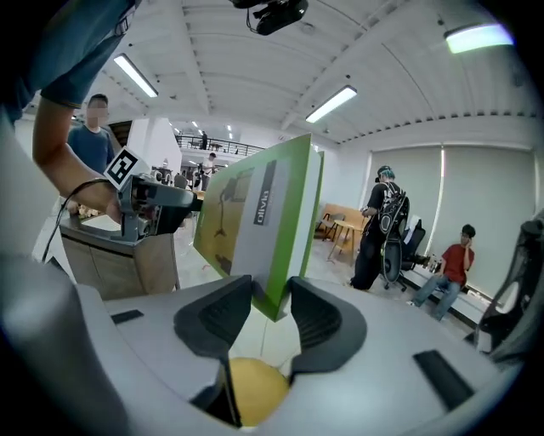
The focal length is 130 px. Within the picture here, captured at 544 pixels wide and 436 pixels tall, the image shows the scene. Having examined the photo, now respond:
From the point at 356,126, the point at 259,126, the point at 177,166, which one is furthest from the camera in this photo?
the point at 177,166

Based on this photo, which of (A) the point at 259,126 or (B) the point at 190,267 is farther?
(A) the point at 259,126

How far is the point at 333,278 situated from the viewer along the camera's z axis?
1650 mm

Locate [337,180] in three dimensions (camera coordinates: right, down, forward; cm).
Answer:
(183.3, -101.6, 343.2)

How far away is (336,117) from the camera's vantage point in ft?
6.904

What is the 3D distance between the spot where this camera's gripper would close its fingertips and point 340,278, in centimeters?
202.3

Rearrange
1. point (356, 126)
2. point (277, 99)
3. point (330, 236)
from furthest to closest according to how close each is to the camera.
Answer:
point (330, 236) → point (356, 126) → point (277, 99)

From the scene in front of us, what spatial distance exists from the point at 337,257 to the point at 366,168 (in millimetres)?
2183

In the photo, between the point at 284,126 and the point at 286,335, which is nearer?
the point at 286,335

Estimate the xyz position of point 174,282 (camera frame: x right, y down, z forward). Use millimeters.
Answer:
(-811, 545, 824)

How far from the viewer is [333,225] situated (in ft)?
9.854

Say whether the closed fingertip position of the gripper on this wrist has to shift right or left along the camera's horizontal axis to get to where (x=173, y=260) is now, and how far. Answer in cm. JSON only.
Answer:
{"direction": "left", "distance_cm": 78.7}

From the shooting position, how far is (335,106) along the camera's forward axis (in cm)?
142.9

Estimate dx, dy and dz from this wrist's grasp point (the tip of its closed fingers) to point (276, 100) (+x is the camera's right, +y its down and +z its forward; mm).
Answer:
(52, -2248, 1887)

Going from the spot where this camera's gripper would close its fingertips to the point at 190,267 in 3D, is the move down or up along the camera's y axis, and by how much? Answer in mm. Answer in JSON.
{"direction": "down", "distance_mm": 588}

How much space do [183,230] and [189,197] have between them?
8.975 ft

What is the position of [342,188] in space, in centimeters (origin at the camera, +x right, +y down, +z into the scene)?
(188.8, -73.4, 326.3)

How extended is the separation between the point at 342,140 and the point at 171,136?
6122 millimetres

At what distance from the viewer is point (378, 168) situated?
2370mm

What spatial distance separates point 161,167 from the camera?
12.427ft

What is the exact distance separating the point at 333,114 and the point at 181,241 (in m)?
3.678

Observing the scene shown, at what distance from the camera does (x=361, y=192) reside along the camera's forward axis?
2.724 metres

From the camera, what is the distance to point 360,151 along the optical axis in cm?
266.7

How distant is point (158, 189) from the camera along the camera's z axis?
0.489ft

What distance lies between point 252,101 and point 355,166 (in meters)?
2.843

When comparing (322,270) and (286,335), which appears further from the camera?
(322,270)

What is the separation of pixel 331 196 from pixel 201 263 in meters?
3.617
